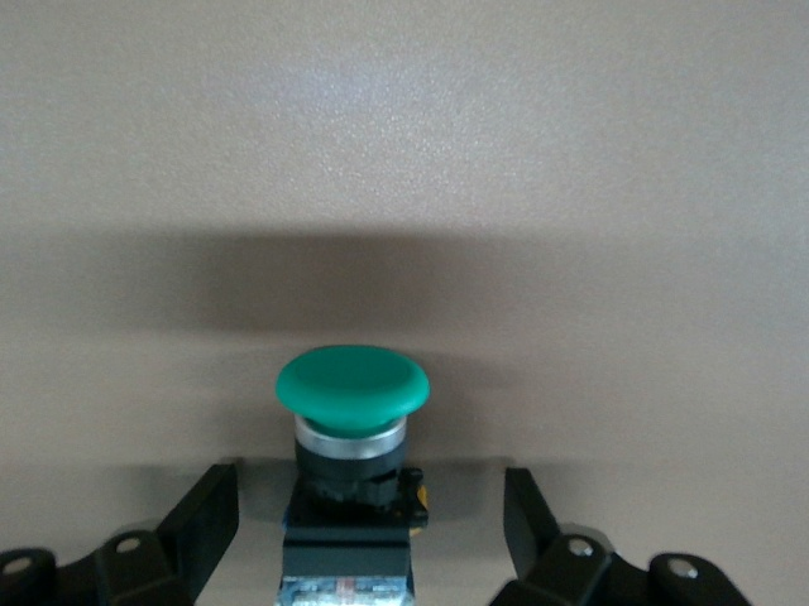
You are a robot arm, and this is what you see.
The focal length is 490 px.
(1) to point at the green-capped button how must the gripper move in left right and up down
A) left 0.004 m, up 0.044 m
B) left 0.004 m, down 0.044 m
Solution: A
